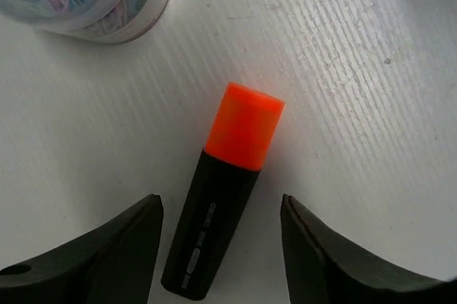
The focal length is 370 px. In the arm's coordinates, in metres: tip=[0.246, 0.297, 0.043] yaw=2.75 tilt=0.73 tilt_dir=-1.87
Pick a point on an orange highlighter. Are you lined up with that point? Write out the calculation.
Orange highlighter: pixel (232, 157)
Spot straight below the gripper: (225, 194)
Error right in the image ≈ 0.003 m
Error up in the image ≈ 0.017 m
Image right, in the arm's axes = (cos(yaw), sin(yaw)) = (cos(2.75), sin(2.75)) = (-0.924, 0.382)
Image up, in the arm's axes = (-sin(yaw), cos(yaw)) = (-0.382, -0.924)
Move = error right * image right + error up * image up = 0.003 * (-0.924, 0.382) + 0.017 * (-0.382, -0.924) = (-0.009, -0.015) m
Target = tip + move = (0.246, 0.297) + (-0.009, -0.015) = (0.237, 0.282) m
Length of the move = sqrt((-0.009)^2 + (-0.015)^2) = 0.017 m
Lined up (within 0.02 m)? 0.017 < 0.02, so yes
